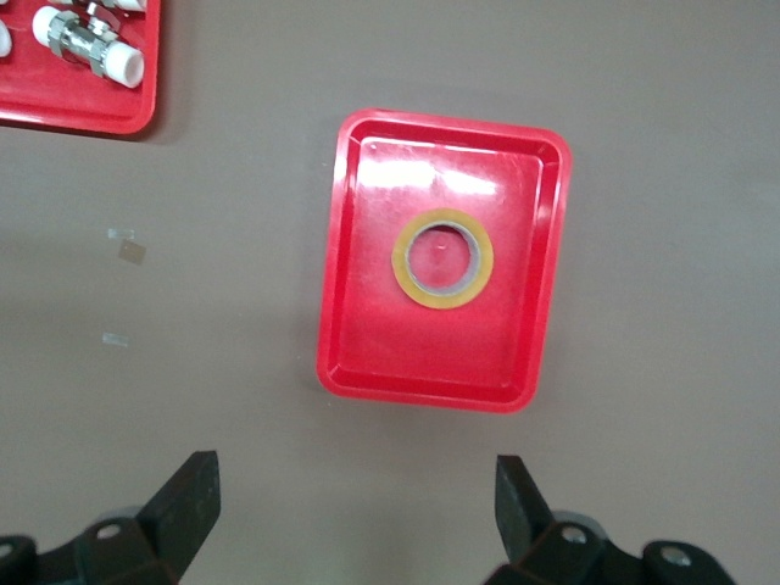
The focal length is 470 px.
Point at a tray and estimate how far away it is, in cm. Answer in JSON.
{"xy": [354, 354], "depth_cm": 58.2}
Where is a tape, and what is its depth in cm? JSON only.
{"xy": [443, 258], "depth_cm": 56.8}
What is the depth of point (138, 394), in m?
0.588
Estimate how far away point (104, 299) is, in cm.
57.2
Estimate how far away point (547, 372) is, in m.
0.587
